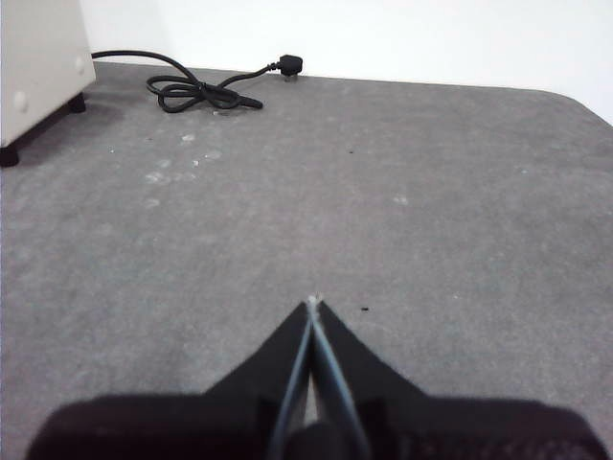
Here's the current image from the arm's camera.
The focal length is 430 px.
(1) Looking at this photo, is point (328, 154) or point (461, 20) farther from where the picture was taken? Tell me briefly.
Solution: Of the pair point (328, 154) and point (461, 20), the one farther out is point (461, 20).
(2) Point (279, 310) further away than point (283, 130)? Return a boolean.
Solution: false
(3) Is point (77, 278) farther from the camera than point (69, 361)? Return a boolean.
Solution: true
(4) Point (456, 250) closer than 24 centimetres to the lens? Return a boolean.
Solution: false
